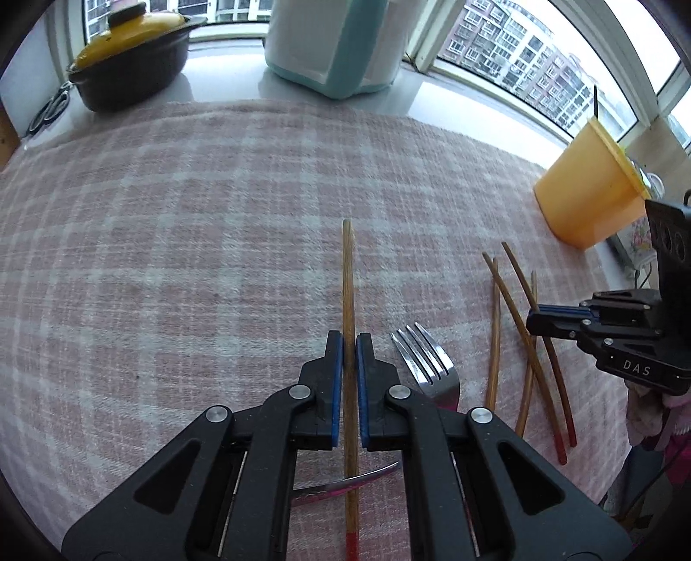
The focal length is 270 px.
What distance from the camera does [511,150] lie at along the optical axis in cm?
31.6

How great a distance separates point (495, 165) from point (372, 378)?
30.3cm

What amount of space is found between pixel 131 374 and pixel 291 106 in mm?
252

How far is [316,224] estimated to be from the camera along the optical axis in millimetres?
168

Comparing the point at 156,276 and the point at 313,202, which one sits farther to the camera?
the point at 313,202

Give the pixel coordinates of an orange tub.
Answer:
(587, 194)

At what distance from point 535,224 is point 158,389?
366mm

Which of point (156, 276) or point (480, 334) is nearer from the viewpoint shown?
point (156, 276)

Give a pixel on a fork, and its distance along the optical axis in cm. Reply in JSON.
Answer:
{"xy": [427, 362], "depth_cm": 13.8}

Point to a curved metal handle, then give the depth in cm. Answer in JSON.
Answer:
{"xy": [345, 483], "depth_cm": 10.6}

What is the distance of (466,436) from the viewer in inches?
2.43

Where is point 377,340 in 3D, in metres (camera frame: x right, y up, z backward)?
(0.018, -0.039, -0.148)

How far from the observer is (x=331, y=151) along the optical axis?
0.657 ft

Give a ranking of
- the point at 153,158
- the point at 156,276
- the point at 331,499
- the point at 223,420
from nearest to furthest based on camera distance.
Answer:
the point at 223,420 < the point at 331,499 < the point at 156,276 < the point at 153,158

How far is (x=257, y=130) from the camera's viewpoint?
0.192 meters

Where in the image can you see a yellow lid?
(131, 36)

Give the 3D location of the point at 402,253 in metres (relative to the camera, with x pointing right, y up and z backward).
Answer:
(0.038, 0.013, -0.177)

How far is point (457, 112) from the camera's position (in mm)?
315

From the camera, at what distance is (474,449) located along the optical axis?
55mm

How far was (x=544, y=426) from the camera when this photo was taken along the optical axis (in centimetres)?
14.9

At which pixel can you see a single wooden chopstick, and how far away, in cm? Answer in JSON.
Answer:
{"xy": [348, 276], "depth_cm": 15.5}

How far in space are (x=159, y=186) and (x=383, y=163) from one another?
0.178 meters

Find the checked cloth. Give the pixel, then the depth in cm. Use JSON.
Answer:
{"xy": [172, 259], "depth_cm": 13.4}
